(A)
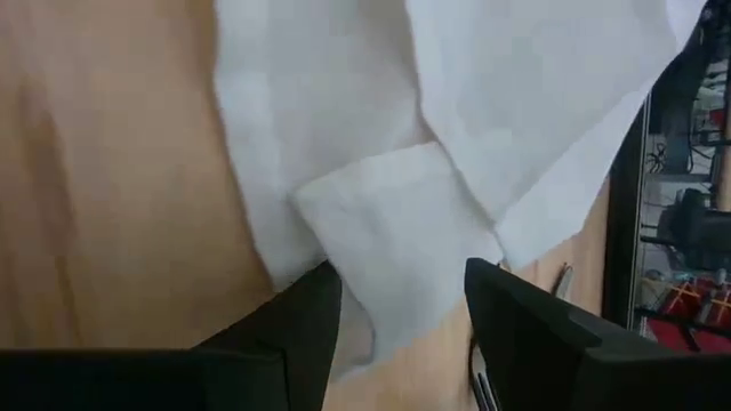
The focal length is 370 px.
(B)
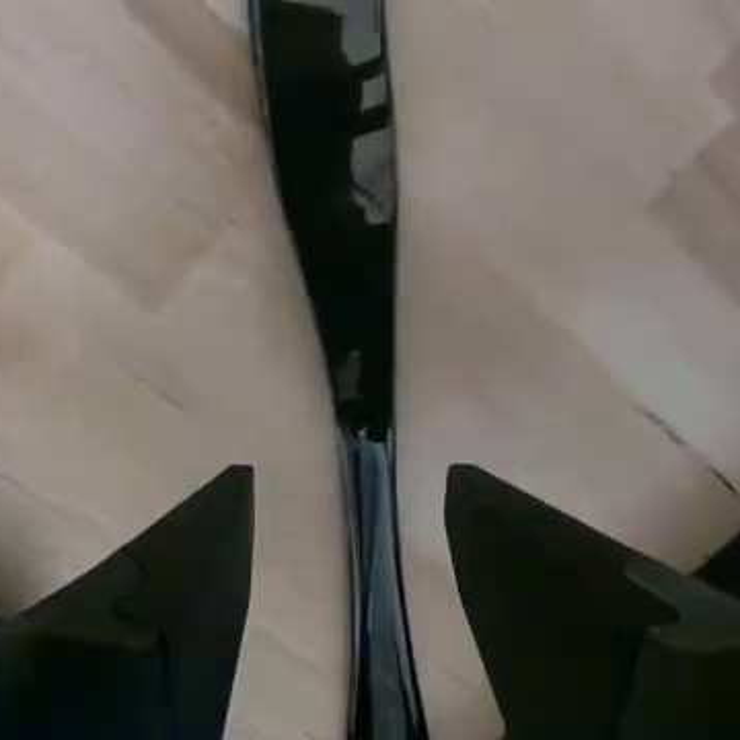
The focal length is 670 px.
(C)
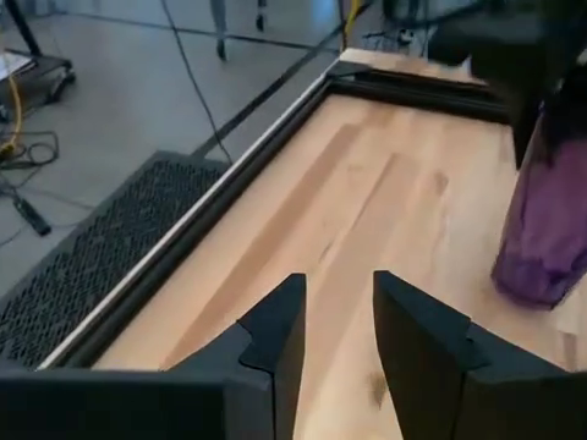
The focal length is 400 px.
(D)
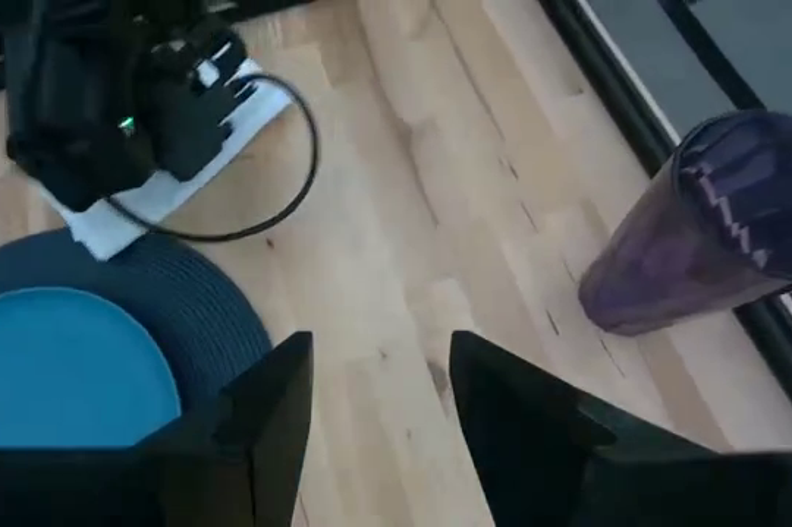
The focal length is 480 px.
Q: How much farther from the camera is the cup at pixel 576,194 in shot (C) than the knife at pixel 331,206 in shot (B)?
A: 14.9 cm
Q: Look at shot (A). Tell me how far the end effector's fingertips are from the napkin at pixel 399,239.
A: 2.6 cm
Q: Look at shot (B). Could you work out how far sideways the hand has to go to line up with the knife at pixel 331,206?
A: left: 0.3 cm
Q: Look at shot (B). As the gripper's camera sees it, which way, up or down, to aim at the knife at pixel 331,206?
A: up
